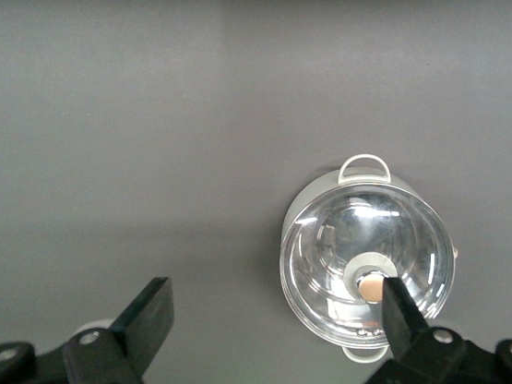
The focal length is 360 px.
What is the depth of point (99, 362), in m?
0.093
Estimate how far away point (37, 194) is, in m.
0.626
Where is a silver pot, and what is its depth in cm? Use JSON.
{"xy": [358, 227], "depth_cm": 58.7}
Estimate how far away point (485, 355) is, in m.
0.104
